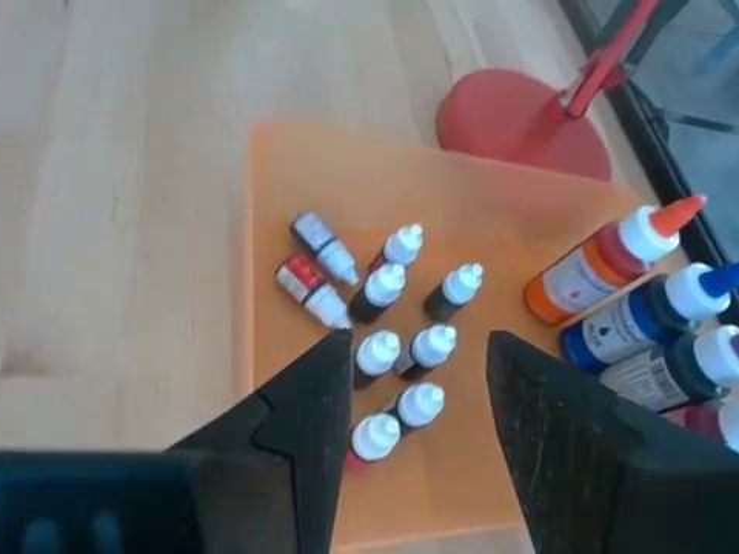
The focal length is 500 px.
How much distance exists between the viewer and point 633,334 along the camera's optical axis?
0.28 meters

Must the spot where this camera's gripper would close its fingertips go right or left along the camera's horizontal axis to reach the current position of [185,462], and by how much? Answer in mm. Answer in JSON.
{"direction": "left", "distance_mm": 25}

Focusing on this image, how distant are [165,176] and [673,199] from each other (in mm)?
425

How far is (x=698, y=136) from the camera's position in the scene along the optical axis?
2.79 m

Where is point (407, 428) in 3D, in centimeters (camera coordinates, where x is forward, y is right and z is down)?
(23.0, 1.7, 7.0)

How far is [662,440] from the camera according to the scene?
0.06 m

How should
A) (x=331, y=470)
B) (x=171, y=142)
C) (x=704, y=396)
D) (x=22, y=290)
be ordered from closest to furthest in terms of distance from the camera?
1. (x=331, y=470)
2. (x=22, y=290)
3. (x=704, y=396)
4. (x=171, y=142)

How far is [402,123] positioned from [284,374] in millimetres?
326

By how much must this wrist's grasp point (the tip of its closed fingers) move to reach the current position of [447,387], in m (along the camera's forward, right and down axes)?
(0.171, 0.032, 0.043)

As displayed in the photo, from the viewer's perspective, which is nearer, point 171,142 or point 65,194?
point 65,194

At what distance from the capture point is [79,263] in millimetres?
240

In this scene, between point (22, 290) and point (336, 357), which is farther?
point (22, 290)

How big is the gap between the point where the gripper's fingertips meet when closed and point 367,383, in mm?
149

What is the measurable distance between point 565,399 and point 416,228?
19.5 cm

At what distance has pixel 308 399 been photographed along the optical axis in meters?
0.07

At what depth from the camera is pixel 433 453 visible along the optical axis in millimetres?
257

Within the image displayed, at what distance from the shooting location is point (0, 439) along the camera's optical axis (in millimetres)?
194

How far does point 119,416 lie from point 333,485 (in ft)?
0.53

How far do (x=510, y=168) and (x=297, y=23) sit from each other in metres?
0.22

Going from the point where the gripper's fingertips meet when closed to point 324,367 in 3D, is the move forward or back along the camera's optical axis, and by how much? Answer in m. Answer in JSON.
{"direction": "back", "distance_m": 0.023}

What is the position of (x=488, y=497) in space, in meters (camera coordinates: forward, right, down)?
(0.255, 0.061, 0.113)

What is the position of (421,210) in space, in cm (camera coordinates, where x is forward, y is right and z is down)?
(31.0, 3.2, -4.2)

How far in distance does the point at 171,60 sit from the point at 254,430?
329 millimetres

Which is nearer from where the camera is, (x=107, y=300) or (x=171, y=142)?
(x=107, y=300)

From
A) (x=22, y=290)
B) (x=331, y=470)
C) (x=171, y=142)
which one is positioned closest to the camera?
(x=331, y=470)

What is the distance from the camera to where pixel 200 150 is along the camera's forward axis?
0.30 meters

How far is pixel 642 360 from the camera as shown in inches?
10.99
